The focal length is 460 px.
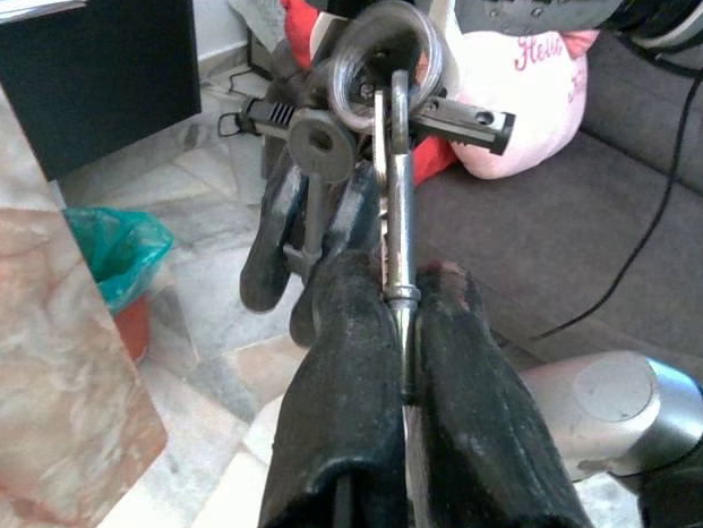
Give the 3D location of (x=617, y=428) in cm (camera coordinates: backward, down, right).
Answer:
(-29.1, 10.7, 17.3)

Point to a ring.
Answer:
[384,69]

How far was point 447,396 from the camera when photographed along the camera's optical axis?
0.197 ft

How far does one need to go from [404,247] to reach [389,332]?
0.017 m

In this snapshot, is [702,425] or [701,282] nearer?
[702,425]

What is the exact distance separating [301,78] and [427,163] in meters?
0.257

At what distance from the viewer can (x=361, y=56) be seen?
117 mm

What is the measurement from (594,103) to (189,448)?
39.75 inches

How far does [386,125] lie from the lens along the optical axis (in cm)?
9.3

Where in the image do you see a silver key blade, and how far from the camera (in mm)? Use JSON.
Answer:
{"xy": [385, 240], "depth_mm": 84}

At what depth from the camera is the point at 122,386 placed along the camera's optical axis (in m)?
0.479

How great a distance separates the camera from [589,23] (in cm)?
22.4

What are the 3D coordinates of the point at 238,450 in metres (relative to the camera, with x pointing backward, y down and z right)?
(-0.852, 0.349, -0.211)

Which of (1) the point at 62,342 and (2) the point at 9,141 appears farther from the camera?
(1) the point at 62,342

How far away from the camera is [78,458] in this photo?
0.458 meters

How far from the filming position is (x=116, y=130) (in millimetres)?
972

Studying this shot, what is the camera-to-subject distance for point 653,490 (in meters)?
0.280

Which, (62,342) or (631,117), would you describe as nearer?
(62,342)
